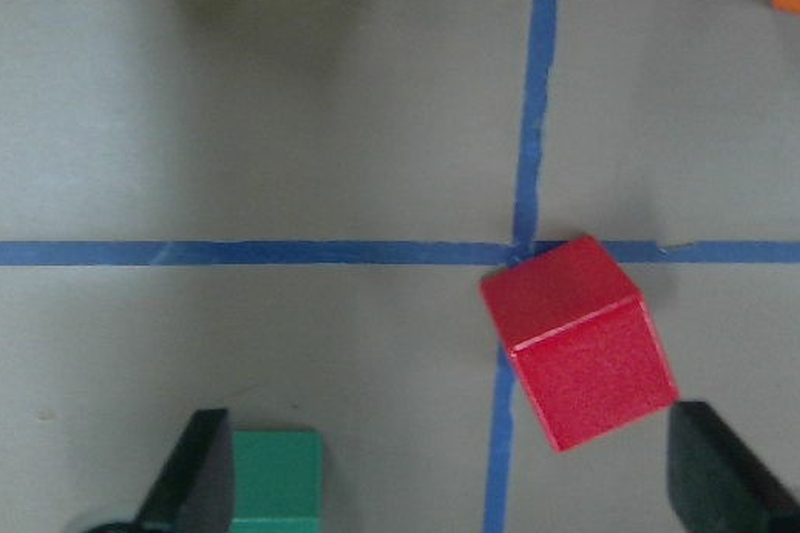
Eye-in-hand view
Before I do anything, I need to know how wide the red block at column 572, row 317 is. I need it in centimeters. Digits only. -> 4.8
What's the camera's distance to the red block at column 572, row 317 in centimeters? Digits only. -> 24.1
